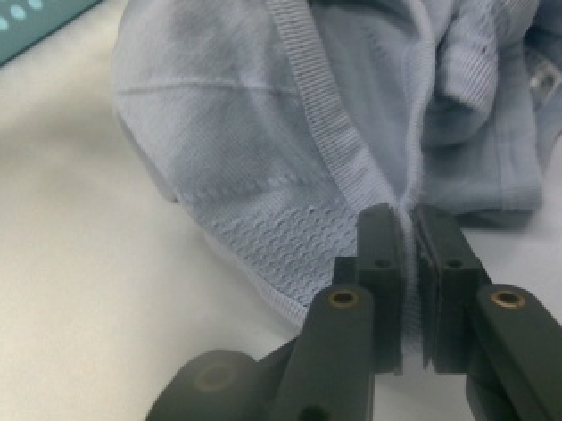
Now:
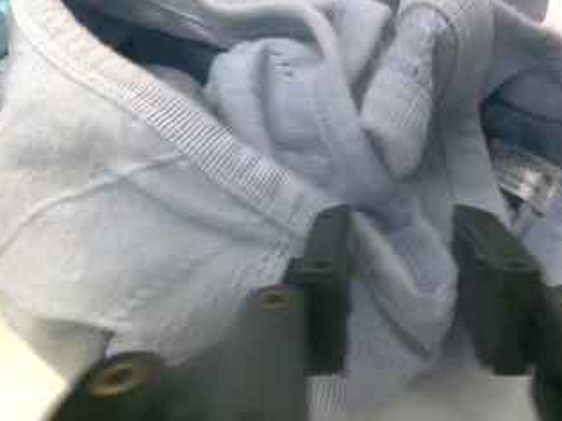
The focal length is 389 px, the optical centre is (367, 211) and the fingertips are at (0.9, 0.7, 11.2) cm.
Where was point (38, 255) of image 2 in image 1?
[158, 119]
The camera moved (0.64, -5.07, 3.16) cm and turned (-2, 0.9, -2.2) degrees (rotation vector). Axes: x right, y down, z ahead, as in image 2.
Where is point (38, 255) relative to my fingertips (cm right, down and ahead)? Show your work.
Match in image 1: (158, 119)
Lens distortion: small
With the camera's turn undone = (158, 119) rotated by (2, -0.9, 2.2) degrees = (152, 95)
Shift in y = 95 - 255 = -160 px
Pixels from centre = 95 - 211 = -116 px
Depth = (focal length * move down - pixels from centre * move ahead) / shift = (389 * (-5.07) - (-116) * 3.16) / (-160) = (-1972.23 - (-366.56)) / (-160) = -1605.67 / (-160) = 10.0 cm
Right of the camera = (x - centre x) * depth / focal length = (38 - 367) * 10.0 / 389 = -8.5 cm
Down from the camera = (y - centre y) * depth / focal length = (255 - 211) * 10.0 / 389 = 1.1 cm
From the fingertips = (right, down, depth) - fingertips = (-8.5, 1.1, 10.0) - (0.9, 0.7, 11.2) = (-9.4, 0.4, -1.2) cm
Would the fingertips close on that exact spot? no
